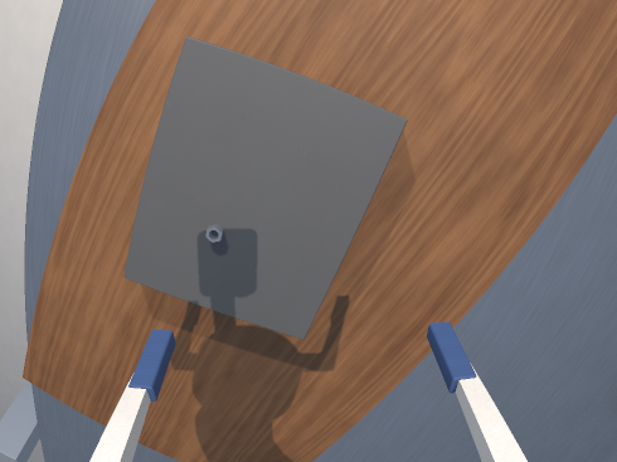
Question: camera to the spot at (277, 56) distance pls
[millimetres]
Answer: 226

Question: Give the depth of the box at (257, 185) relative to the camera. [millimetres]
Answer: 236

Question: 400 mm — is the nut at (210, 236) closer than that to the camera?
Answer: yes

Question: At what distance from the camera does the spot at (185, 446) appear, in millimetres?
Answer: 364

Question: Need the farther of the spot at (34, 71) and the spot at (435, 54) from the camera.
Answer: spot at (34, 71)

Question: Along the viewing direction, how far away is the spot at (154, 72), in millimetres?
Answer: 228

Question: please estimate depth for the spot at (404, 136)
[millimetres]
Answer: 246

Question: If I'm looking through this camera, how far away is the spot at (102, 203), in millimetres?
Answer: 261

